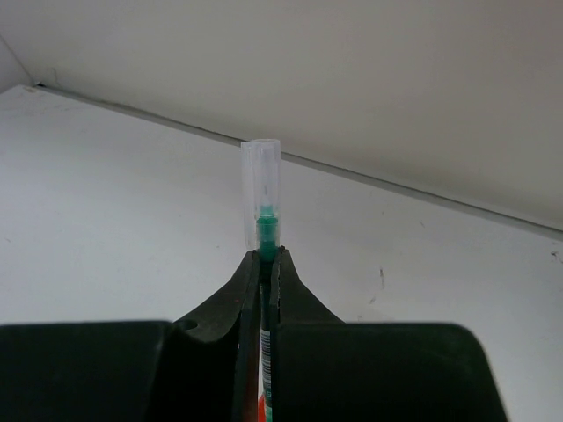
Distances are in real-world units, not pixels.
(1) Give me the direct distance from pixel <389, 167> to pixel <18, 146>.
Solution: Approximately 59.7 cm.
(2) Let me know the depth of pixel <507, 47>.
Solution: Approximately 29.1 cm.
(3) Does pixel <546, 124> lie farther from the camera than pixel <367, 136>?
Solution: No.
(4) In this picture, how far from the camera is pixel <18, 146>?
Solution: Approximately 57.6 cm.
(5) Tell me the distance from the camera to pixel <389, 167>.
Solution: Approximately 44.6 cm.
